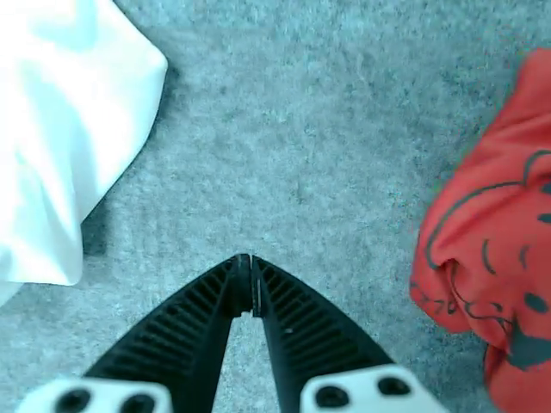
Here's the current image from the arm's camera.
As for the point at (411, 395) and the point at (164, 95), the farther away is the point at (164, 95).
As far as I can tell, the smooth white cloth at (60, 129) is 216 mm from the camera.
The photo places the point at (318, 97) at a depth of 209 mm.
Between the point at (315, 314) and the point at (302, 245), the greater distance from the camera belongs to the point at (302, 245).
